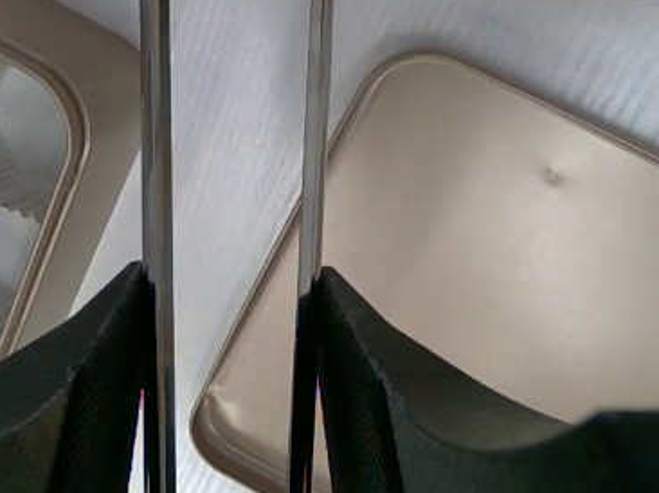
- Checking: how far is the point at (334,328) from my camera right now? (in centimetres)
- It's roughly 11.7 centimetres from the lens.
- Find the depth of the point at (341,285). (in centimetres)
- Roughly 13.5 centimetres.
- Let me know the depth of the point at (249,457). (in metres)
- About 0.295 metres from the camera.
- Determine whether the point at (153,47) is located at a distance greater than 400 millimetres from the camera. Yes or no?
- no
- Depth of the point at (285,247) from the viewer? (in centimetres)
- It's roughly 25.4 centimetres from the lens.
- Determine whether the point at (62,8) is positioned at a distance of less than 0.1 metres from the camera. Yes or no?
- no
